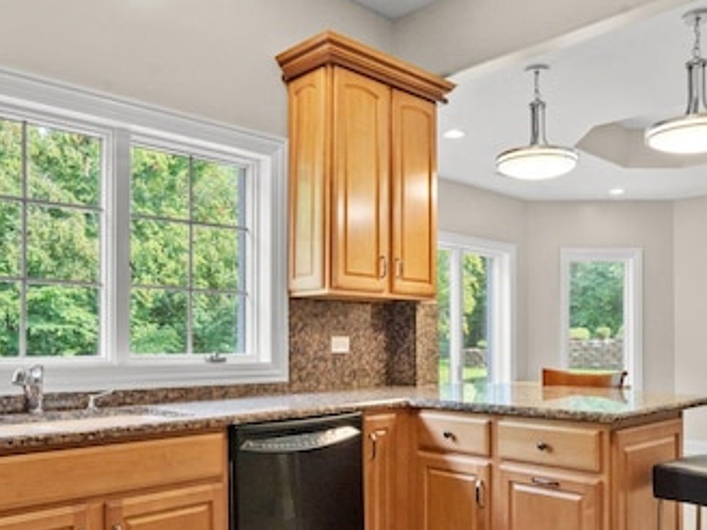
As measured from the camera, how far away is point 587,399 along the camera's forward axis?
2.74 metres

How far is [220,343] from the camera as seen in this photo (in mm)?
3263

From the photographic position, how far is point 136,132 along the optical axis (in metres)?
2.99

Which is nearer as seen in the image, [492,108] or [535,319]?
[492,108]

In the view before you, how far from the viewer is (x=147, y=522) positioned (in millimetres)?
2106

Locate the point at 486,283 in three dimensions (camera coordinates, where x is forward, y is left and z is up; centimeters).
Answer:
(692, -132, -20)

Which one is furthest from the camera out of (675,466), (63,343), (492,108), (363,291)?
(492,108)

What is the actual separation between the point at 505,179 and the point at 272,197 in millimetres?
3423

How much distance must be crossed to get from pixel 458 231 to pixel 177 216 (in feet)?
12.0

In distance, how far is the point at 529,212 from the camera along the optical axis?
7.16m

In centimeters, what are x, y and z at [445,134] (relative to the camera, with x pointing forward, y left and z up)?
(499, -65, 90)

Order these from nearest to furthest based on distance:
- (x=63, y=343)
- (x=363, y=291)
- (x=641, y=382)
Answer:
(x=63, y=343), (x=363, y=291), (x=641, y=382)

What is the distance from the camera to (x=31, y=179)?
2.74 m

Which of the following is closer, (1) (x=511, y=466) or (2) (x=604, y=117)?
(1) (x=511, y=466)

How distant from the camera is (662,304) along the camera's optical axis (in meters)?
6.90

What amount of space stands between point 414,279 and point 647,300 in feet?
14.3

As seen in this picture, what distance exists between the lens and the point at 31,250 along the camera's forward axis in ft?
8.91

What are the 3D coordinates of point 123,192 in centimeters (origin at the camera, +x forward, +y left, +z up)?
(294, 94, 29)

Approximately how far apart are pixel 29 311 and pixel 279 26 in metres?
1.76

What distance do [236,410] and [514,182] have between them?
14.7ft

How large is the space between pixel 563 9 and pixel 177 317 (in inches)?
86.1

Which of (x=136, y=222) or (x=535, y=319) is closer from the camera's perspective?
(x=136, y=222)

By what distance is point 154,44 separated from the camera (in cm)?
301
